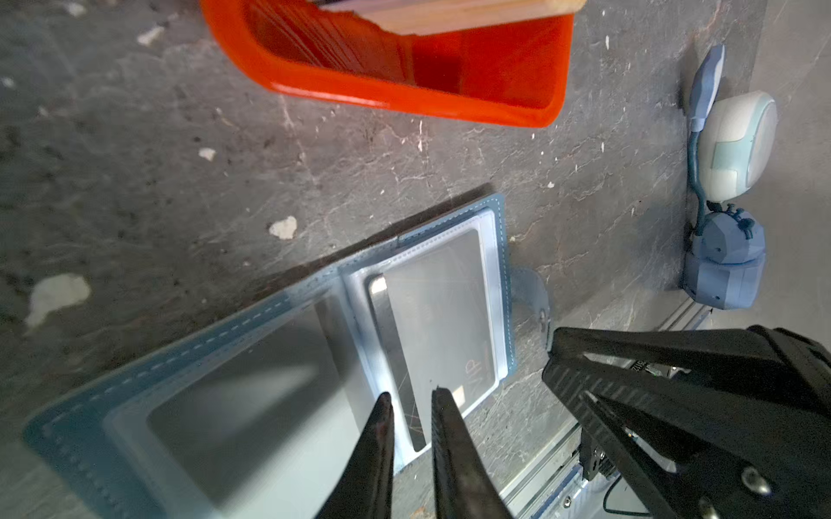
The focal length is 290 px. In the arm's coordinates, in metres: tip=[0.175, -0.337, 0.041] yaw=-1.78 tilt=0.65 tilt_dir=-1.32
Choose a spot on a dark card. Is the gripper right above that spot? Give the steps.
Dark card: at (443, 315)
Going straight down, the gripper lands at: (375, 372)
Error right in the picture ≈ 0.033 m
Error up in the picture ≈ 0.015 m
Picture right, in the arm's axes = (cos(yaw), sin(yaw)) = (cos(-1.78), sin(-1.78)) = (-0.208, -0.978)
Picture up, in the arm's axes = (-sin(yaw), cos(yaw)) = (0.978, -0.208)
Move = error right · picture right + error up · picture up = 0.033 · (-0.208, -0.978) + 0.015 · (0.978, -0.208) = (0.008, -0.035) m
New position = tip + move = (0.175, -0.337) + (0.008, -0.035) = (0.183, -0.372) m
Distance to move = √(0.008² + (-0.035)²) = 0.036 m
Lined up (within 0.02 m)? 0.036 ≥ 0.02, so no
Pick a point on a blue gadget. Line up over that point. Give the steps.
Blue gadget: at (724, 265)
Going straight down, the gripper lands at: (375, 372)
Error right in the picture ≈ 0.396 m
Error up in the picture ≈ -0.011 m, after correcting for the viewing angle (in raw pixels, the point is above the landing spot)
Picture right, in the arm's axes = (cos(yaw), sin(yaw)) = (cos(-1.78), sin(-1.78)) = (-0.208, -0.978)
Picture up, in the arm's axes = (-sin(yaw), cos(yaw)) = (0.978, -0.208)
Move = error right · picture right + error up · picture up = 0.396 · (-0.208, -0.978) + (-0.011) · (0.978, -0.208) = (-0.093, -0.385) m
New position = tip + move = (0.175, -0.337) + (-0.093, -0.385) = (0.082, -0.722) m
Distance to move = √((-0.093)² + (-0.385)²) = 0.396 m
Already lined up (within 0.02 m)? 0.396 ≥ 0.02, so no
